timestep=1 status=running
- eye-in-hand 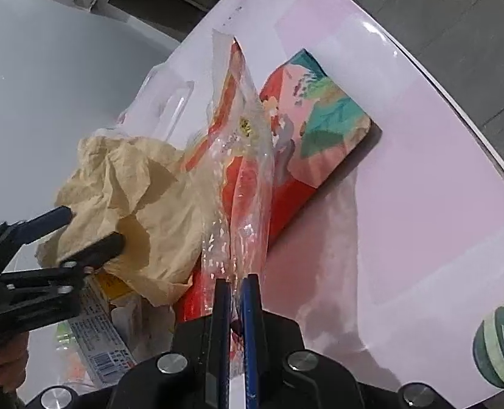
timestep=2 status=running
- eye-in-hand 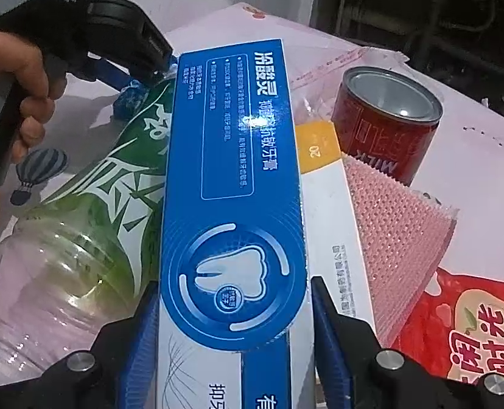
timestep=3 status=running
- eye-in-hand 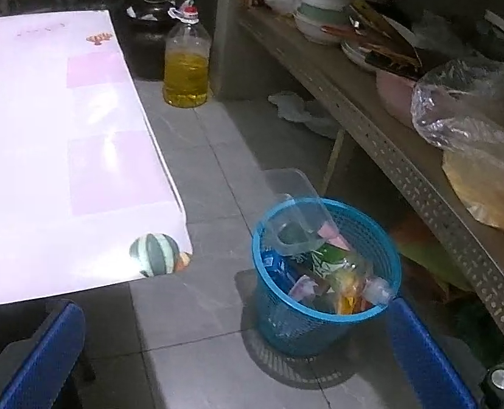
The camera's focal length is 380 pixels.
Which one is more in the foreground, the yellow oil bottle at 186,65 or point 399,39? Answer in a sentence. Of the yellow oil bottle at 186,65 and point 399,39, the camera is closer to point 399,39.
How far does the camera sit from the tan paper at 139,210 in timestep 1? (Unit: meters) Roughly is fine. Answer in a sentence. The estimated depth of the tan paper at 139,210 in timestep 1 from the camera is 0.29 m.
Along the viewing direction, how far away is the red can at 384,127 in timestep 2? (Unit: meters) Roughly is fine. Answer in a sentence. The red can at 384,127 in timestep 2 appears at a camera distance of 0.20 m.
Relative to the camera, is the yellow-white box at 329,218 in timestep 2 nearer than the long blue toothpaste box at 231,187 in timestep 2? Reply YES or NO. NO.
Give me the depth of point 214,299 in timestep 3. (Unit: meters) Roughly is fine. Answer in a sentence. Relative to the camera, point 214,299 in timestep 3 sits at a depth of 0.74 m.
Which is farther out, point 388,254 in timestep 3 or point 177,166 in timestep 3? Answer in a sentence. Of the two, point 388,254 in timestep 3 and point 177,166 in timestep 3, the farther is point 177,166 in timestep 3.
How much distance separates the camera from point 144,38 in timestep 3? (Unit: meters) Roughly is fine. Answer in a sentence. The z-distance from the camera to point 144,38 in timestep 3 is 1.22 m.
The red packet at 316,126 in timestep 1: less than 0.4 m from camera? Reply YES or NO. YES.
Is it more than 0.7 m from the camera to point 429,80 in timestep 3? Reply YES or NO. NO.
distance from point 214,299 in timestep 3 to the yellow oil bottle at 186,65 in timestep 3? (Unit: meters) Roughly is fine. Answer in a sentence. The Euclidean distance from point 214,299 in timestep 3 to the yellow oil bottle at 186,65 in timestep 3 measures 0.80 m.
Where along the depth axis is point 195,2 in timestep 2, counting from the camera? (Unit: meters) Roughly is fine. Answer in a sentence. Point 195,2 in timestep 2 lies at roughly 0.57 m from the camera.
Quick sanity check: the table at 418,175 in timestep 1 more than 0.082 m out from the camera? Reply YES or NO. YES.
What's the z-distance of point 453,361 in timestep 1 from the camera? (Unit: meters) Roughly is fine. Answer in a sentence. From where the picture was taken, point 453,361 in timestep 1 is about 0.11 m away.
